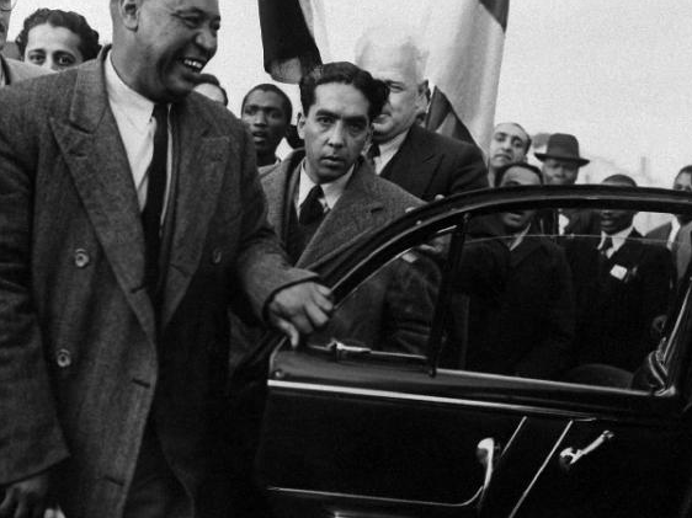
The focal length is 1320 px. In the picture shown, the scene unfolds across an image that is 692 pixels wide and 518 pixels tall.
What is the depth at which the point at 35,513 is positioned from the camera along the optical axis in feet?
8.00

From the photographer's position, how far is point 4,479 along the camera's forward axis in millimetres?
2391

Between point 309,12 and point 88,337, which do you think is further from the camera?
point 309,12

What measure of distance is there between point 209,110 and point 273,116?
206 centimetres

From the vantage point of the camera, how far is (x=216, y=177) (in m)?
2.67

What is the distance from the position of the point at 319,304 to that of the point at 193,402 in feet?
1.07

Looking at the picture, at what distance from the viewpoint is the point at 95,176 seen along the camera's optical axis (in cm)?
253

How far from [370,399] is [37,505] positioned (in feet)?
2.36

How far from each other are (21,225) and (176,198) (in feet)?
1.06

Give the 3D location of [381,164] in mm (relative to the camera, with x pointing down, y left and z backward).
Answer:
(-290, -107, -4043)

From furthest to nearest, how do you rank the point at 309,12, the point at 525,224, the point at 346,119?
the point at 309,12 > the point at 346,119 > the point at 525,224

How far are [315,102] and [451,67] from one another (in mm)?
1317

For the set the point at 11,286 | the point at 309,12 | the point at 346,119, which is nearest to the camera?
the point at 11,286

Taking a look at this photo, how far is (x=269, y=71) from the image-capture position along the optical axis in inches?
181

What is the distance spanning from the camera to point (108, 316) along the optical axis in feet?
8.36

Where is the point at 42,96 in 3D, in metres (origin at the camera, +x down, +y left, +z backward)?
(-0.32, 0.59, -2.55)

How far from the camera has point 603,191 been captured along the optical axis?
2.83 meters

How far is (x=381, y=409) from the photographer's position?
2.76 metres

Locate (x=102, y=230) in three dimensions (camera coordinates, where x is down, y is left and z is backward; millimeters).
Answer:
(-54, 467, -2514)

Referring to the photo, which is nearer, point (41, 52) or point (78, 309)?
point (78, 309)

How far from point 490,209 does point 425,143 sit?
1.21m

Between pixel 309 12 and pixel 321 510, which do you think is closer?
pixel 321 510

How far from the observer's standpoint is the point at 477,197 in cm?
281
